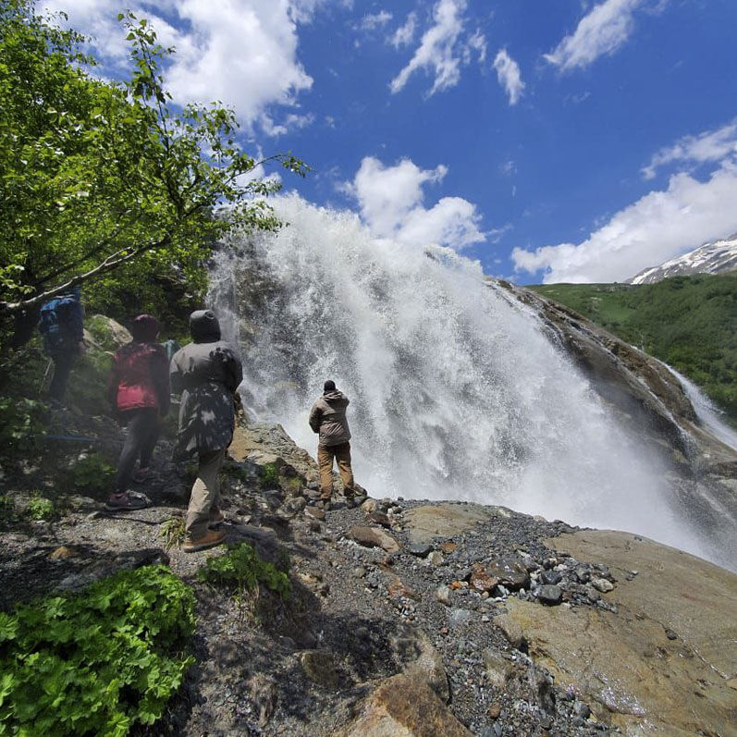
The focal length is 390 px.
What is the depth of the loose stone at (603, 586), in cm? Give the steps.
Edges: (593, 578), (611, 591)
Actual span: about 35.6 cm
Span in pixels = sqrt((611 - 593)^2 + (591 - 578)^2) = 22 px
Distance from the camera = focal length * actual span / span in pixels = 390 * 35.6 / 22 = 631.1 cm
